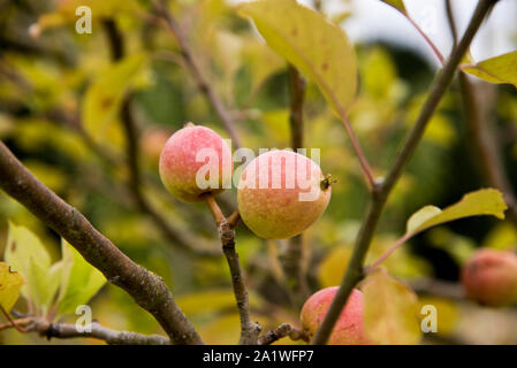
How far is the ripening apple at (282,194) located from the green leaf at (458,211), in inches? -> 3.2 in
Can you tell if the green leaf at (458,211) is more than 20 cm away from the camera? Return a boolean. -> true
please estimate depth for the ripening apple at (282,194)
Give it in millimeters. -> 348 mm
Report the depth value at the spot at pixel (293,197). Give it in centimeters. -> 34.8 cm
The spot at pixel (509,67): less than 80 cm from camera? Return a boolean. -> true
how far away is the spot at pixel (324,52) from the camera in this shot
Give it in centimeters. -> 38.0 cm
